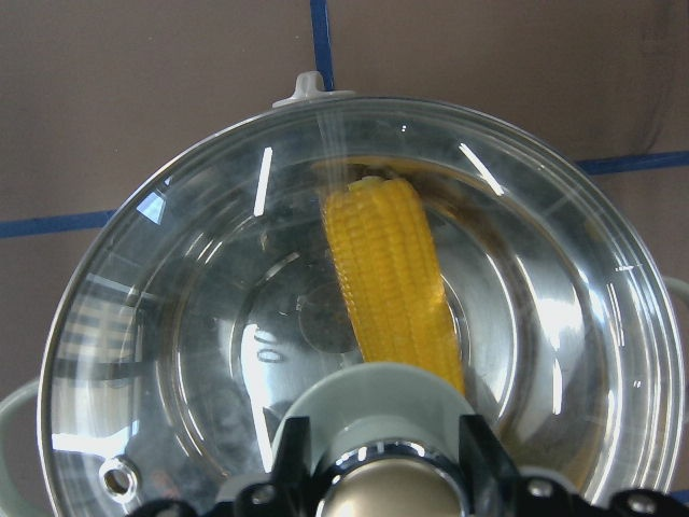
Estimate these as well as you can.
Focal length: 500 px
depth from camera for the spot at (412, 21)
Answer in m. approx. 0.306 metres
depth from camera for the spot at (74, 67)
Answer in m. approx. 0.295 metres
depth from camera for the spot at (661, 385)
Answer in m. approx. 0.194 metres
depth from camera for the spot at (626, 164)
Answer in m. approx. 0.325 metres
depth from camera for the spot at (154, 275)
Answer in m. approx. 0.196 metres
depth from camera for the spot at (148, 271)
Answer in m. approx. 0.194 metres
